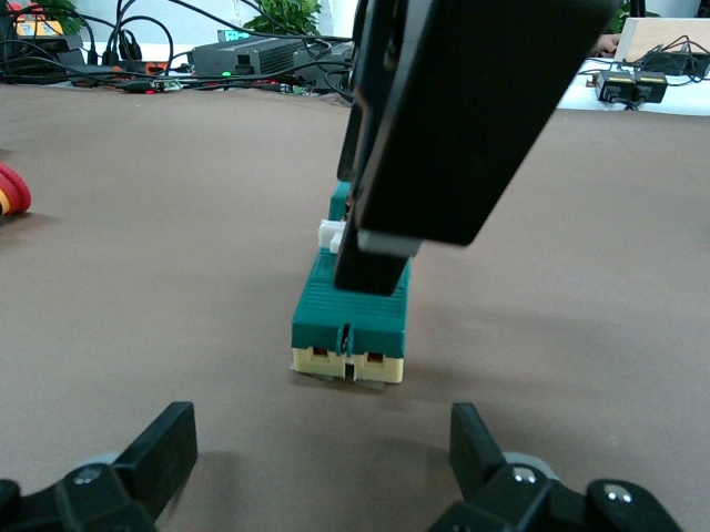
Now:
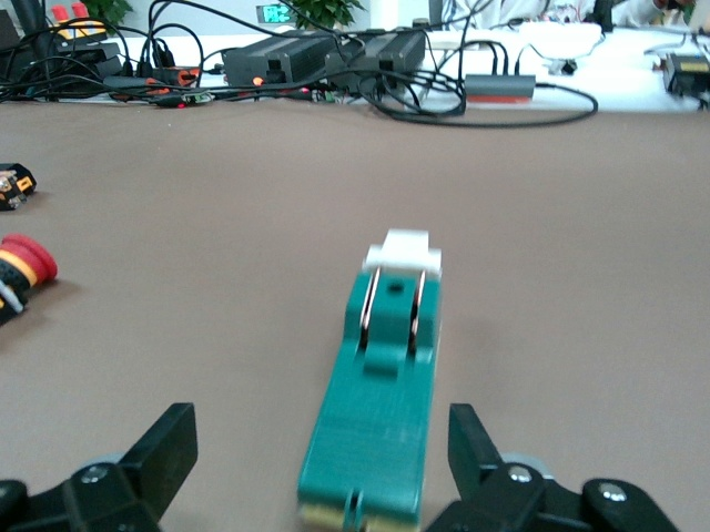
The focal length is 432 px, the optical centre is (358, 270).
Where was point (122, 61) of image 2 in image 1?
[85, 53]
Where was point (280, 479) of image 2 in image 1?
[267, 346]
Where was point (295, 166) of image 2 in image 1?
[267, 137]
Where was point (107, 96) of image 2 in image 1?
[69, 84]
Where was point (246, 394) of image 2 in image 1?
[231, 290]
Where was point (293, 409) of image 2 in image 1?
[276, 300]
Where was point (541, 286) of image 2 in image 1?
[498, 218]
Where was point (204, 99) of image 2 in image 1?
[173, 86]
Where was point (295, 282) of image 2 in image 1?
[273, 215]
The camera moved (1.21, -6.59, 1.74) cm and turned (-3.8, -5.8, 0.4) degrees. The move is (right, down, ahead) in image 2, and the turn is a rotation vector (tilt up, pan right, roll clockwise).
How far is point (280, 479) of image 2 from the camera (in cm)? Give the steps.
Same point in image 1: (267, 346)
Lens distortion: small
Without the rotation = (267, 346) rotated by (3.8, 5.8, -0.4) degrees = (313, 316)
Shift in y = 316 − 479 = -163 px
Pixels from centre = 316 − 270 = 46 px
Depth = (focal length × move down − pixels from centre × move ahead) ÷ shift = (432 × (-6.59) − 46 × 1.74) ÷ (-163) = (-2846.88 − 80.04) ÷ (-163) = -2926.92 ÷ (-163) = 18.0 cm
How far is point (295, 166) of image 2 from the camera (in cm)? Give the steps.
Same point in image 1: (267, 137)
Lens distortion: small
Without the rotation = (267, 137) rotated by (3.8, 5.8, -0.4) degrees = (309, 108)
Shift in y = 108 − 166 = -58 px
Pixels from centre = 108 − 270 = -162 px
Depth = (focal length × move down − pixels from centre × move ahead) ÷ shift = (432 × (-6.59) − (-162) × 1.74) ÷ (-58) = (-2846.88 − (-281.88)) ÷ (-58) = -2565 ÷ (-58) = 44.2 cm
